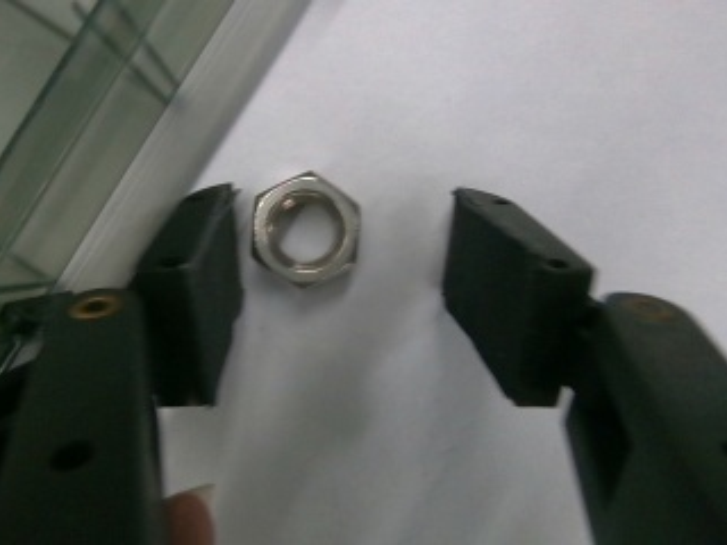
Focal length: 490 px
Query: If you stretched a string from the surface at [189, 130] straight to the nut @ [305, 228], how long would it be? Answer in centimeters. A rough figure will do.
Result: About 3 centimeters apart.
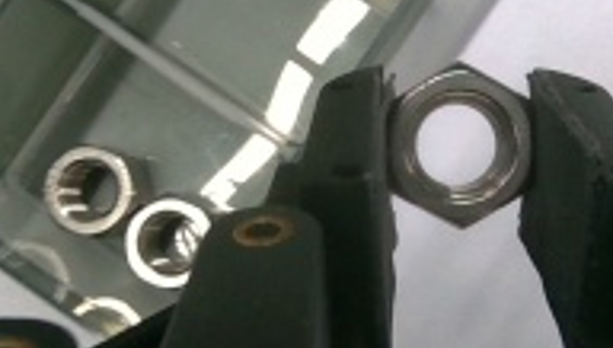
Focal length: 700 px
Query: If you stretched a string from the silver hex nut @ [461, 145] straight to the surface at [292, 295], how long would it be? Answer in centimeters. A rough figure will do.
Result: About 11 centimeters apart.
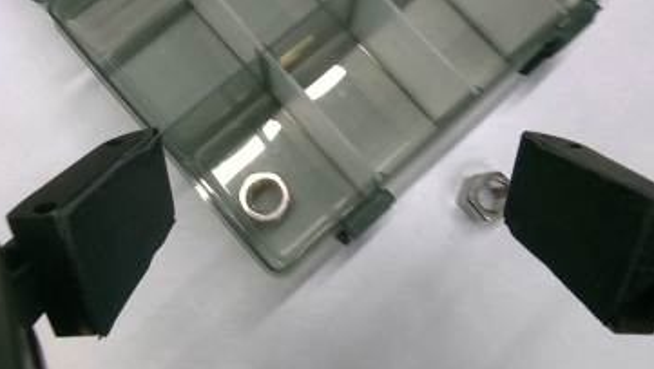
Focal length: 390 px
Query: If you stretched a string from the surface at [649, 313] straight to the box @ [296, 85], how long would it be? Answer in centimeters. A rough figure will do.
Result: About 12 centimeters apart.
